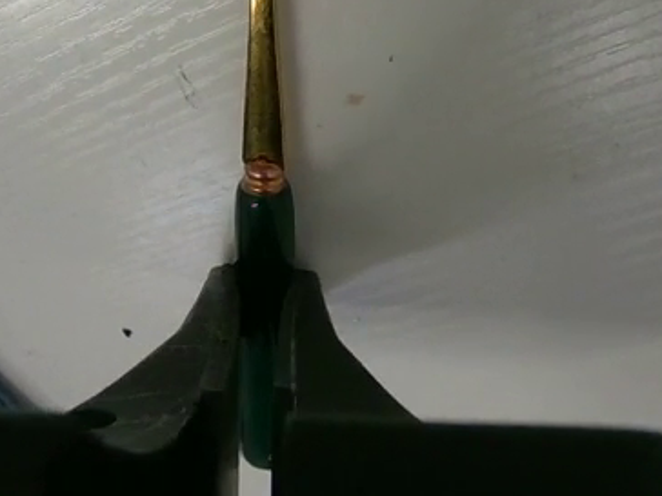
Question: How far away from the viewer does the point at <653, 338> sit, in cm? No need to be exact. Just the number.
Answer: 15

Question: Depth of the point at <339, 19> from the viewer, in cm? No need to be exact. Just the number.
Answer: 11

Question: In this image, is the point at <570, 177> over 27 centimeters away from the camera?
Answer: No

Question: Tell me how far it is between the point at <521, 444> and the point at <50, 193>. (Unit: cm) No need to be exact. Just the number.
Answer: 13

